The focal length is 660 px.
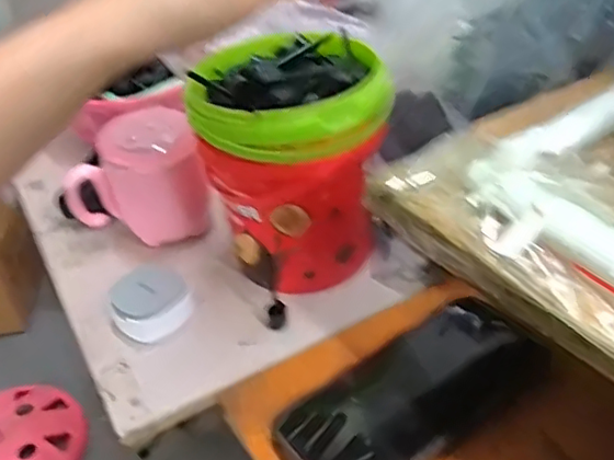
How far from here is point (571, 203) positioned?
0.299m

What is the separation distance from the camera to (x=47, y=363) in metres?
1.573

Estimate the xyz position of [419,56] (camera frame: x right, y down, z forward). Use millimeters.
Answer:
(92, -142, 542)

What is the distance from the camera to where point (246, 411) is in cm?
40.4

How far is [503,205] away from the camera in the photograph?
1.013ft

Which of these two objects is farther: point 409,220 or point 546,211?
point 409,220

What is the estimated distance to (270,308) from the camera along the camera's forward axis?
46.5 centimetres

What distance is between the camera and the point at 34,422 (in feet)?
4.131

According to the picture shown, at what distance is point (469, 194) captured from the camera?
0.321m

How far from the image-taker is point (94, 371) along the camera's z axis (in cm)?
44.7

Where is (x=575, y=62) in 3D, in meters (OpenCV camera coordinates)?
(0.172, -0.107, 0.428)

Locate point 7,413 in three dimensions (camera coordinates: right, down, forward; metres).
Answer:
(-0.573, 0.351, 1.268)

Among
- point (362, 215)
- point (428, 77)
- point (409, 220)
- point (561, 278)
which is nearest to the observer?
point (561, 278)

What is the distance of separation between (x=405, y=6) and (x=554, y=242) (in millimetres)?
324

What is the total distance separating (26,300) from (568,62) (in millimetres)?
1365

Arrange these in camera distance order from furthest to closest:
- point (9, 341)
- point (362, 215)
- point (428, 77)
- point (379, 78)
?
1. point (9, 341)
2. point (428, 77)
3. point (362, 215)
4. point (379, 78)

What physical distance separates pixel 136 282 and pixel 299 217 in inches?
5.05

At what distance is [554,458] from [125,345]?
28.4cm

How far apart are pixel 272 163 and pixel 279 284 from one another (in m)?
0.106

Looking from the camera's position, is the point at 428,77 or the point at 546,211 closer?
the point at 546,211

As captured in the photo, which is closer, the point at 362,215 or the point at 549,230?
the point at 549,230

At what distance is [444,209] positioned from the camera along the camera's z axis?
0.327 metres

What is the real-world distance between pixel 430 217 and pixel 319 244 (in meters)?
0.146
